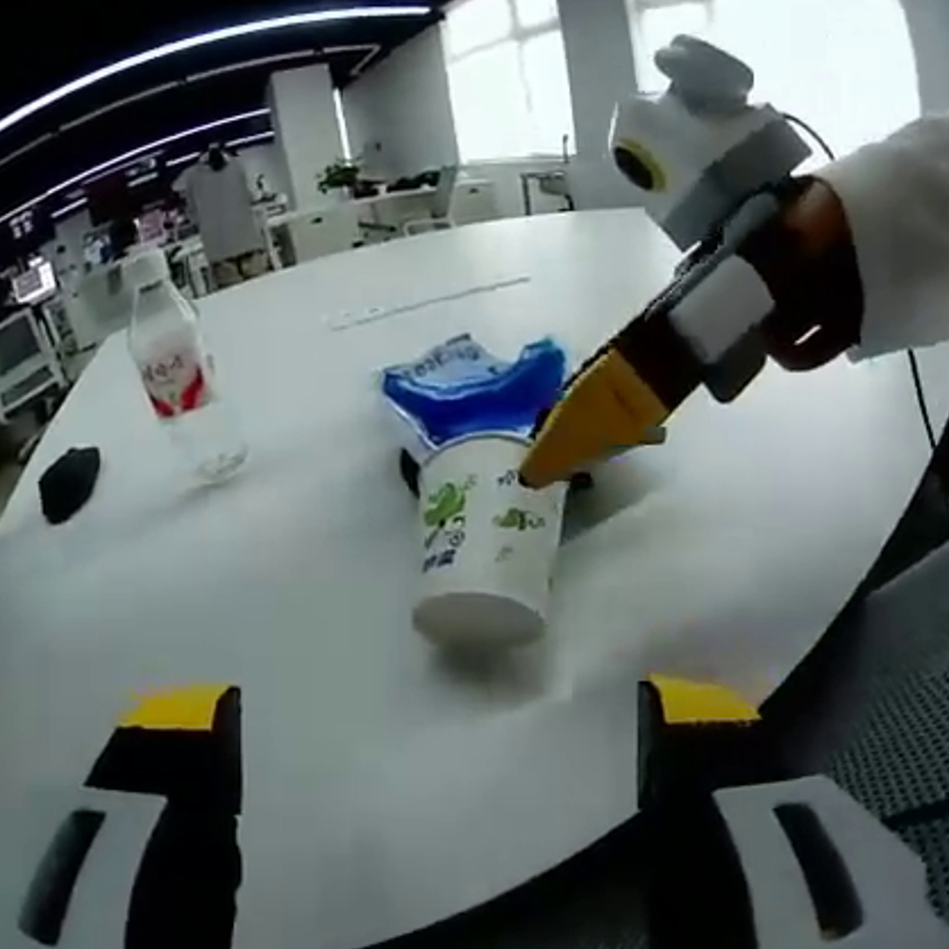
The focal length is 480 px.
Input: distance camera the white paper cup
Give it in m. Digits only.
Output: 0.183
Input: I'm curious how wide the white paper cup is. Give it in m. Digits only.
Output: 0.055
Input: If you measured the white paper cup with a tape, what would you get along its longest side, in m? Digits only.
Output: 0.092
